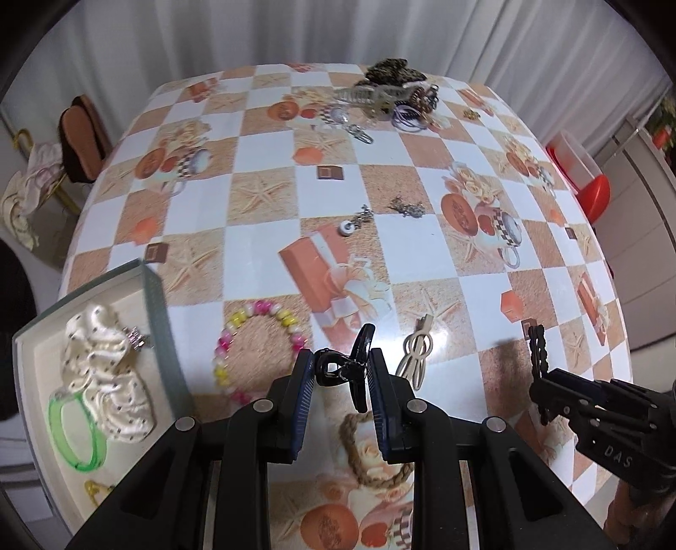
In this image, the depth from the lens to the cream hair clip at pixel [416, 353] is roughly 7.2 in.
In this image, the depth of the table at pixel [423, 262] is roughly 8.3 in.
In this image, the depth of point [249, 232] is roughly 8.0 in.
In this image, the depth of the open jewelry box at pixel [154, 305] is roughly 5.8 in.
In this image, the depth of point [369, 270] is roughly 8.0 in.
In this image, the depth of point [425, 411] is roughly 3.0 in.
